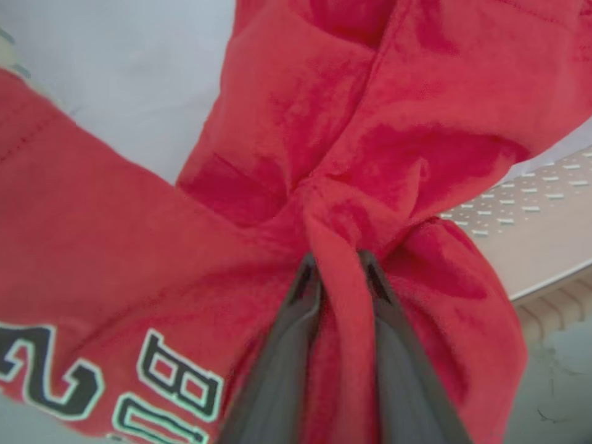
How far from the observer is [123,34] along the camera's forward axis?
0.133 meters

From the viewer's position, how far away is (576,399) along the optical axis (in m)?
0.251

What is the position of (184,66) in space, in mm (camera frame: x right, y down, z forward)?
(-50, -70, 144)

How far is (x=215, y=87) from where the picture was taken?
14.8cm

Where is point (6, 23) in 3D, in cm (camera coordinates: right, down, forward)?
(-10.5, -7.2, 11.7)

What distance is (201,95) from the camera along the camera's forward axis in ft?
0.489

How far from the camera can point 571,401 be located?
252mm

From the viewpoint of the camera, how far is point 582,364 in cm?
24.2

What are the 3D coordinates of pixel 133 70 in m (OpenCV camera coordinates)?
(-0.069, -0.065, 0.139)

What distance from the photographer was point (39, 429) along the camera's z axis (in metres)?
0.269

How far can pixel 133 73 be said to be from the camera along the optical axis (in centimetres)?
13.9

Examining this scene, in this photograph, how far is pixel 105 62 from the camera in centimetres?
13.4
